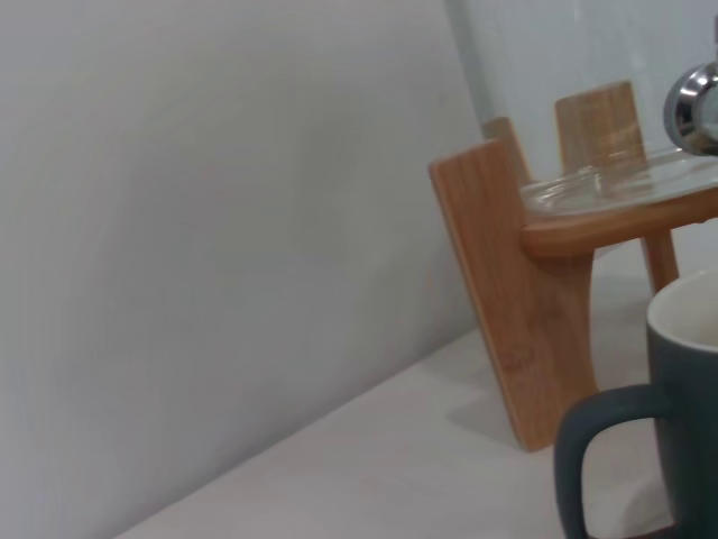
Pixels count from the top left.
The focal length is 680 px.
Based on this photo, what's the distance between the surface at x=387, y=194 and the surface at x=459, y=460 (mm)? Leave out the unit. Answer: 205
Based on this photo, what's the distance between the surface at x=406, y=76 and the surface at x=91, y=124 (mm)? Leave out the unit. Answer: 220
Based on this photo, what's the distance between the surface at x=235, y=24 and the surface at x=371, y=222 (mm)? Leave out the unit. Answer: 154
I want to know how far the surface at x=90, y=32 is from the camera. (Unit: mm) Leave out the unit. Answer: 363
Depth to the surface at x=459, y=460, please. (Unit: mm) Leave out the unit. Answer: 337
